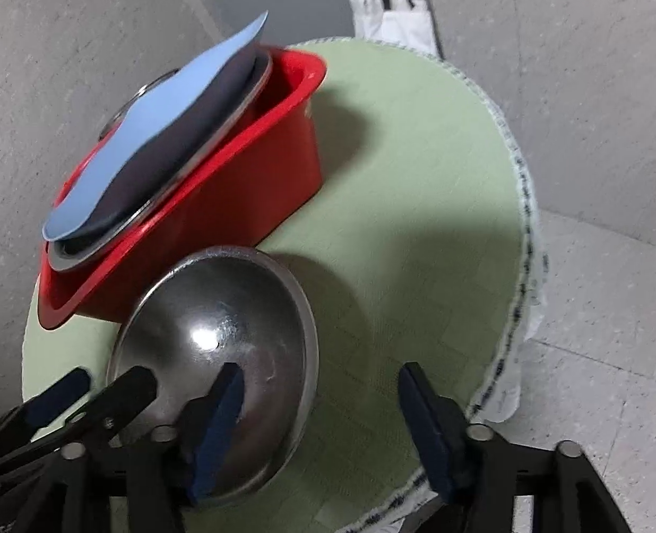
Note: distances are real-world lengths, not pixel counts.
The distance from the point at column 411, row 168 to the point at column 164, row 347 is 17.0 cm.
The actual distance between the point at column 285, row 257 and the point at column 356, row 170 is close to 6.9 cm.
The distance from the camera to the point at column 256, row 241 is 19.1 cm.
distance from the point at column 233, row 513 to the point at column 256, row 241 is roughly 15.0 cm
The z-distance from the camera to the point at column 411, row 168 is 18.1 cm.
